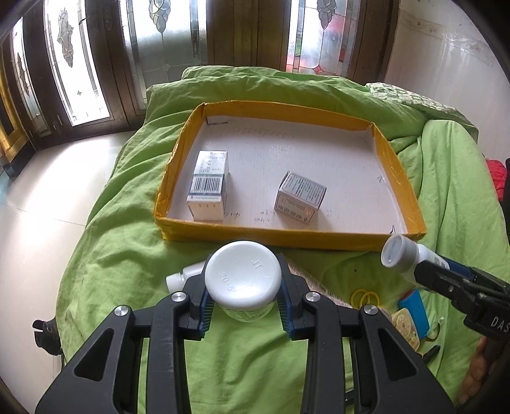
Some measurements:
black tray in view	no
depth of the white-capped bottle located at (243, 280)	0.077 metres
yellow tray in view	yes
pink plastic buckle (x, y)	pink plastic buckle not visible
